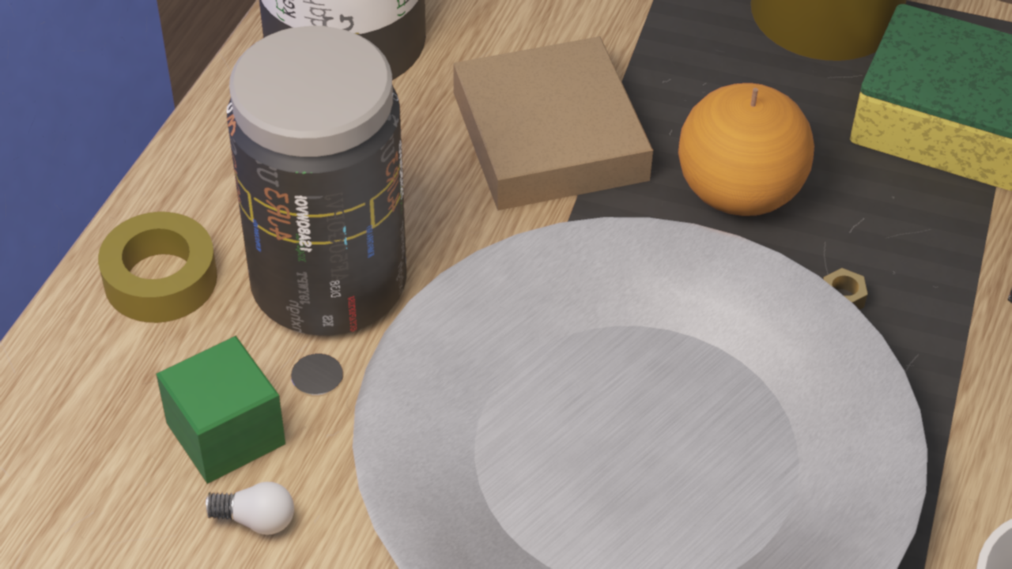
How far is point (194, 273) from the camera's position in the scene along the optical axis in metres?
0.881

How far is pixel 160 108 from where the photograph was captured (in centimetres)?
139.9

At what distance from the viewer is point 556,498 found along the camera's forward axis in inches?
32.26

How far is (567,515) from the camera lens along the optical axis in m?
0.814

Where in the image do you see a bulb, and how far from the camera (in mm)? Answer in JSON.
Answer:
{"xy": [254, 507], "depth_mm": 796}

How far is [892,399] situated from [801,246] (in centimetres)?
11.3

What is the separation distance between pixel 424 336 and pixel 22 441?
0.186m

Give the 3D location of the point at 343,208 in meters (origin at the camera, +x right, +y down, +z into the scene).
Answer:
(-0.070, -0.033, 0.811)

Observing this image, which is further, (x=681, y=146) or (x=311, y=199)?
(x=681, y=146)

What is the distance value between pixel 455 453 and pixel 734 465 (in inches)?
4.88

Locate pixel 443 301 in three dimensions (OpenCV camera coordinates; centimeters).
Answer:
(-2.9, 0.8, 87.2)

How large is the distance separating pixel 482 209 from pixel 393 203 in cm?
10.6

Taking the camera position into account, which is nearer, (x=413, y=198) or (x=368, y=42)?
(x=368, y=42)

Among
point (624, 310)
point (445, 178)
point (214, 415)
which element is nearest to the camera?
point (214, 415)

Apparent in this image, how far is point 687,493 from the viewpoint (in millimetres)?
822

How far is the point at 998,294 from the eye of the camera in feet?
2.968

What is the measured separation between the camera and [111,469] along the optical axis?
32.72 inches

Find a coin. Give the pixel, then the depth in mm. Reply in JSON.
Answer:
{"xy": [317, 374], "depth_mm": 864}

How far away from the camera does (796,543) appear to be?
80.2 centimetres
